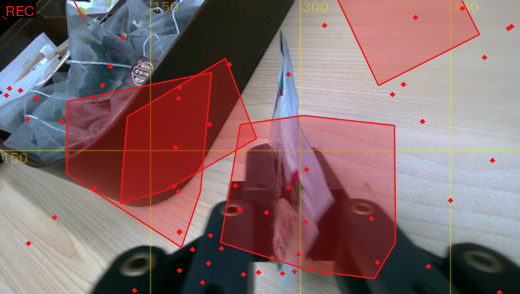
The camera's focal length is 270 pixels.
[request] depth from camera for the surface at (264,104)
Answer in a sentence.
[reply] The estimated depth of the surface at (264,104) from the camera is 18.0 cm.
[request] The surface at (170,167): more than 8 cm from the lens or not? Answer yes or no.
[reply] Yes.
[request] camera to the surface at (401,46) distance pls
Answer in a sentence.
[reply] In this image, the depth of the surface at (401,46) is roughly 16.3 cm.
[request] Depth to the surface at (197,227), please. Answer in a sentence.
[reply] The z-distance from the camera to the surface at (197,227) is 15.2 cm.
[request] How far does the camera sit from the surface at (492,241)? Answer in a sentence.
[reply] The camera sees the surface at (492,241) at a depth of 10.3 cm.
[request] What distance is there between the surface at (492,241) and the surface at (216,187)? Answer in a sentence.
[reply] Going straight from the surface at (492,241) to the surface at (216,187) covers 13.1 cm.
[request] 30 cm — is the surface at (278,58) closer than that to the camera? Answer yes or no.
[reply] Yes.
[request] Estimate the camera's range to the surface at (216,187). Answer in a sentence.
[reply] The camera is separated from the surface at (216,187) by 16.1 cm.
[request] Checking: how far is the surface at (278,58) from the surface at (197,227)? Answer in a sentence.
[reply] The distance from the surface at (278,58) to the surface at (197,227) is 13.0 cm.
